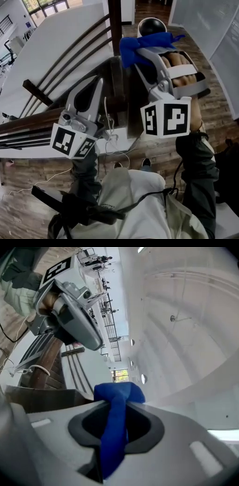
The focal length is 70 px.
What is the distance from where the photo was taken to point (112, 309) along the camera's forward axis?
4.524 metres

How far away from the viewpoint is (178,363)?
217.4 cm

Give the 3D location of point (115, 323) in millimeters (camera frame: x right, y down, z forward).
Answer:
(-317, -3586, 5281)

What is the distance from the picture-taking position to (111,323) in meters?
5.272

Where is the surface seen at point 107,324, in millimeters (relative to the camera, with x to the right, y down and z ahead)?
(-1038, -3589, 5378)

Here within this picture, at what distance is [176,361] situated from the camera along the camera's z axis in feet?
7.392

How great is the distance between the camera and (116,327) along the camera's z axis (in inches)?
216.43

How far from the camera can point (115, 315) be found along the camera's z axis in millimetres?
4843

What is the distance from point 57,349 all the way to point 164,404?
196.7 centimetres

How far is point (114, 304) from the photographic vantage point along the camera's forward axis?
4238 mm

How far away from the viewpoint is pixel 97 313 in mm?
4460

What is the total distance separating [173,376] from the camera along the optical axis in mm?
2490

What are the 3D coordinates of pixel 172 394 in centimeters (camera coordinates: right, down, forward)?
(97.2, 51.8, 106.8)
